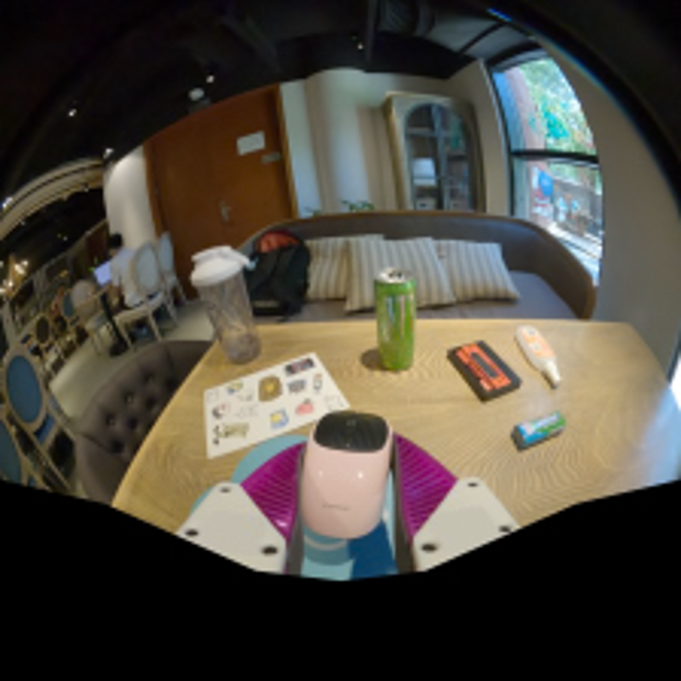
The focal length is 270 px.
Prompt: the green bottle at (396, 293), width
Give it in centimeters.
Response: The green bottle at (396, 293): about 5.1 cm.

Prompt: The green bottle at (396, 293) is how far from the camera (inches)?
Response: It's roughly 13.4 in from the lens.

